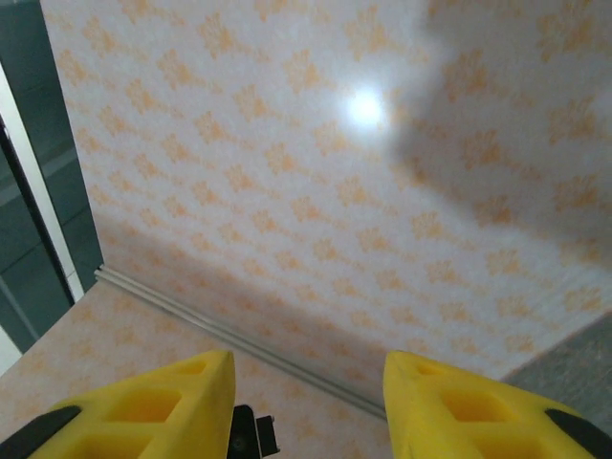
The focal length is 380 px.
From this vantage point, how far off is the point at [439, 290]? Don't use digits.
Sixty-three centimetres

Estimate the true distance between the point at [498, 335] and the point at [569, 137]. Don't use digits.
Thirty-seven centimetres

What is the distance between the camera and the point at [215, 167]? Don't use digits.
Sixty-four centimetres

